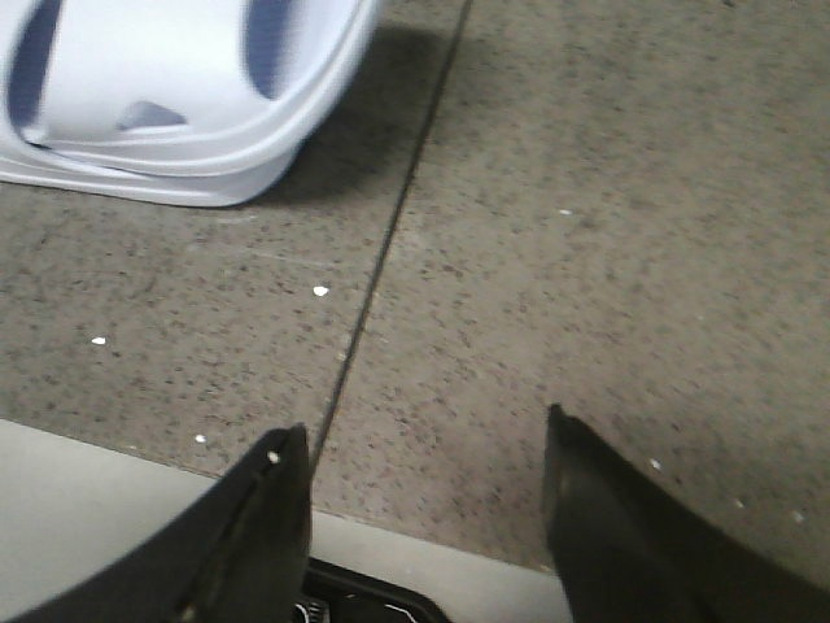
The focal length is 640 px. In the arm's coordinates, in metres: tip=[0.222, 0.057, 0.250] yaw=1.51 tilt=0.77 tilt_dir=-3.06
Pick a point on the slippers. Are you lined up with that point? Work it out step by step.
Slippers: pixel (170, 91)
Spot straight below the gripper: (475, 523)
Offset right in the picture ≈ -0.101 m
Offset up in the picture ≈ 0.150 m
Picture right, in the arm's axes = (cos(yaw), sin(yaw)) = (cos(1.51), sin(1.51)) = (0.061, 0.998)
Picture up, in the arm's axes = (-sin(yaw), cos(yaw)) = (-0.998, 0.061)
Move = offset right × picture right + offset up × picture up = -0.101 × (0.061, 0.998) + 0.150 × (-0.998, 0.061) = (-0.156, -0.092) m
Goal = tip + move = (0.222, 0.057) + (-0.156, -0.092) = (0.066, -0.035) m
Distance to move = √((-0.156)² + (-0.092)²) = 0.181 m
Lined up (within 0.02 m)? 0.181 ≥ 0.02, so no
